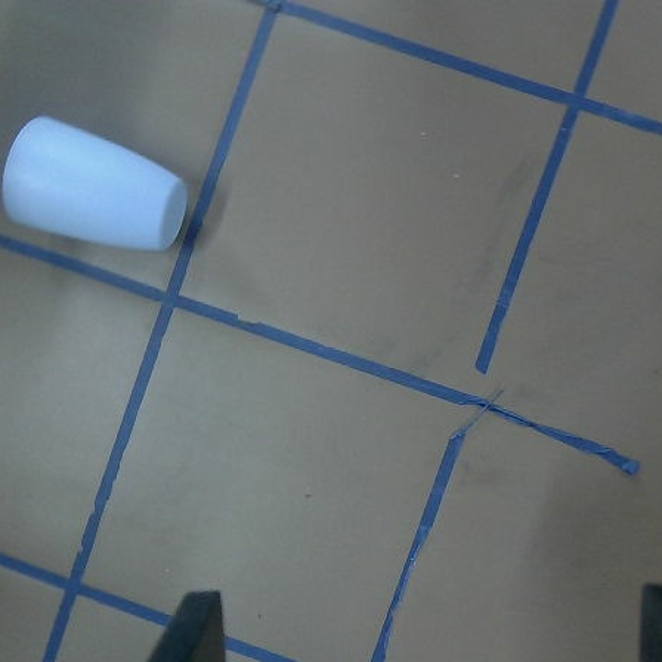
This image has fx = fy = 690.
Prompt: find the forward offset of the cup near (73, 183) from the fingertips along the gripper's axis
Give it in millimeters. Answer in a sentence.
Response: To be level with the cup near (73, 183), the gripper must still advance 317 millimeters.

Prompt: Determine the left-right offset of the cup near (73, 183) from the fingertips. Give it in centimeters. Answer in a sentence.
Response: The horizontal offset in the image from the tool tip to the cup near (73, 183) is 22.0 centimeters left.

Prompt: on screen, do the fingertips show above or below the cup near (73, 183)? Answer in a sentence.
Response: The fingertips appear below the cup near (73, 183) in the picture.

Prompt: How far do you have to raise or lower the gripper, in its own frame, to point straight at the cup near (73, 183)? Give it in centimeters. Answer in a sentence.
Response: The up/down offset of the cup near (73, 183) from the tool axis, in the tool frame, is 14.2 centimeters up.

